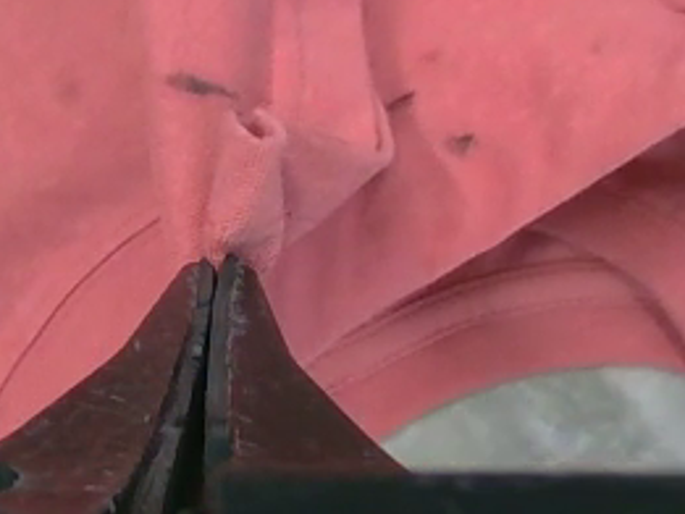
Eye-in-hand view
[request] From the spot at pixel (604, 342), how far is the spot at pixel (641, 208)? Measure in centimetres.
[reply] 3.4
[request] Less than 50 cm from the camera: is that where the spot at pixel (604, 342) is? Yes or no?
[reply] Yes
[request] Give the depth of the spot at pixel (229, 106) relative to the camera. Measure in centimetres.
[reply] 17.9
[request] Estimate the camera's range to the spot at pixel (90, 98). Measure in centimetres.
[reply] 24.1
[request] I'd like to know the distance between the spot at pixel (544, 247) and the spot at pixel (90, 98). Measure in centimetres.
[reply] 11.4
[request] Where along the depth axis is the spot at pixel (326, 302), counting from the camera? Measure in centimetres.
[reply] 22.2
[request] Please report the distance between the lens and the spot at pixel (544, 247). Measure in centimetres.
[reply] 25.3
